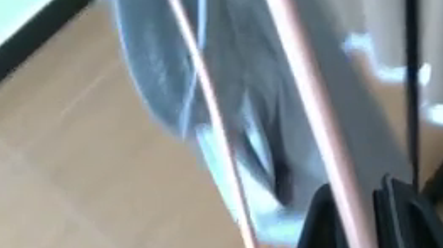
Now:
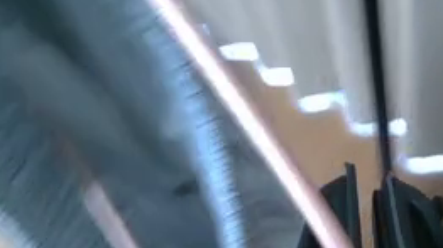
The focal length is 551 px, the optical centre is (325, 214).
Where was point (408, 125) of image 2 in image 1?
[435, 69]
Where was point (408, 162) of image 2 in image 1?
[431, 111]
